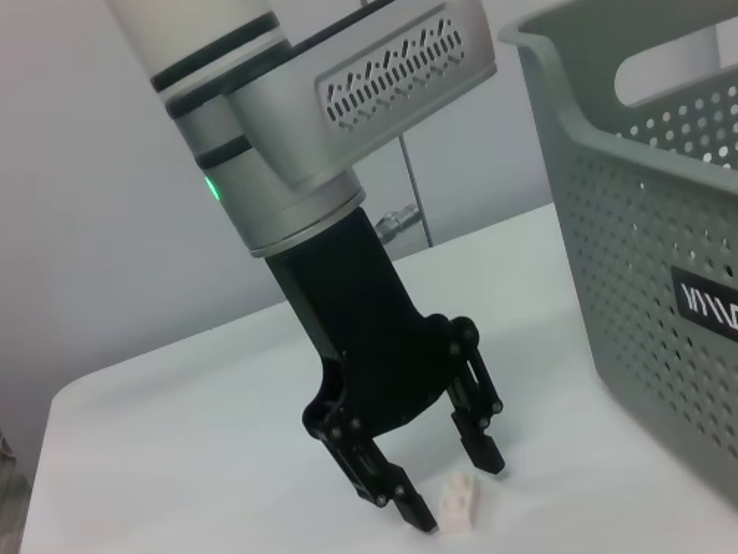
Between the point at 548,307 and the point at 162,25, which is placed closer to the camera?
the point at 162,25

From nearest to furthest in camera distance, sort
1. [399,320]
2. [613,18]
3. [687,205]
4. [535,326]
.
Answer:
[687,205]
[399,320]
[613,18]
[535,326]

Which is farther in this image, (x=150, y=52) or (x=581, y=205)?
(x=581, y=205)

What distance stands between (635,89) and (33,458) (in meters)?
0.61

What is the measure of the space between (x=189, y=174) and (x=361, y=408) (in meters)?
0.40

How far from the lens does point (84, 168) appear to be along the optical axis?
704 mm

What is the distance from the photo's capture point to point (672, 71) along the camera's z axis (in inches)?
30.03

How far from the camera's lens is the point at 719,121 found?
49.0 centimetres

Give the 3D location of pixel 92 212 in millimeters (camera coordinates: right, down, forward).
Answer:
(-221, -51, 716)

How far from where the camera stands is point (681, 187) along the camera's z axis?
31.0 cm

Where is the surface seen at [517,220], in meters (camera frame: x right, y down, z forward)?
(0.122, -0.046, 0.735)

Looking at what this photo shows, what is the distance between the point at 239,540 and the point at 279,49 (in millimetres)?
256

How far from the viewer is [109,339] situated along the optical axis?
75.4 cm

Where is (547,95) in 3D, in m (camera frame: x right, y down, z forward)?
(0.075, -0.077, 0.381)

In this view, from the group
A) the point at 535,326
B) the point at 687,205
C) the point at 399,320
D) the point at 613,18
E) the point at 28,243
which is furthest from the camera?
the point at 28,243

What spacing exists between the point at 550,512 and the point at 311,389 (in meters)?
0.21

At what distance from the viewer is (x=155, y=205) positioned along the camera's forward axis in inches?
28.47

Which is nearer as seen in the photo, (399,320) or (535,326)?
(399,320)

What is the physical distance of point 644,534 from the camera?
1.236 feet

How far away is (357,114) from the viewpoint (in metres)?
0.33

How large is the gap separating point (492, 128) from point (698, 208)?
464 millimetres

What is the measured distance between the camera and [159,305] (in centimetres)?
75.1

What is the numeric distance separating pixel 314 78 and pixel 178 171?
16.55 inches
